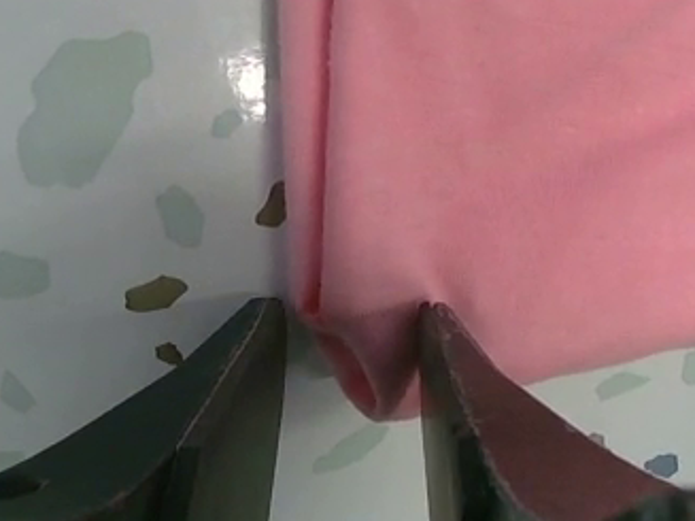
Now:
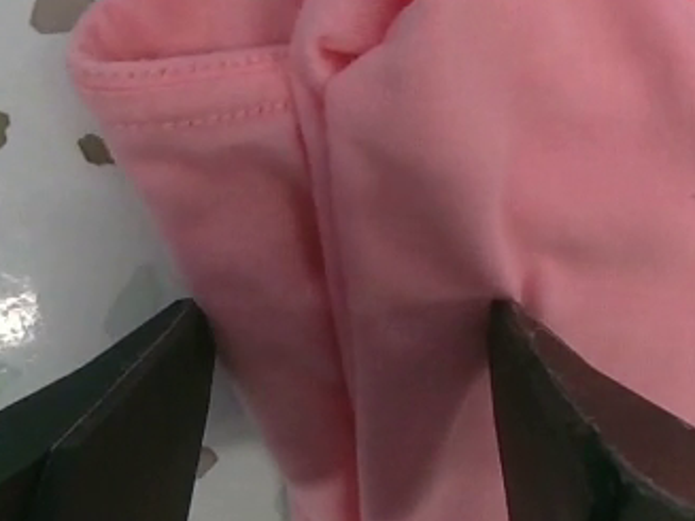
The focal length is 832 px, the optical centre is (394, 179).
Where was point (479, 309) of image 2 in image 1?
moved
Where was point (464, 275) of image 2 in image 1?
moved
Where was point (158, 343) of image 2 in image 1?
on the gripper
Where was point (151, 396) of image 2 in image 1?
on the gripper
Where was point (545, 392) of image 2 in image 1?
on the gripper
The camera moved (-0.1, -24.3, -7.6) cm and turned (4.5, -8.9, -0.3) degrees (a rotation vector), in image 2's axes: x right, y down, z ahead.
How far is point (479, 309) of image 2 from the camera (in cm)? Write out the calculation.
Same point in image 1: it moved, so can't triangulate
Depth by eye ≈ 14.6 cm
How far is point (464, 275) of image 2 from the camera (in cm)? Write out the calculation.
Same point in image 1: it moved, so can't triangulate
Depth by eye ≈ 14.3 cm
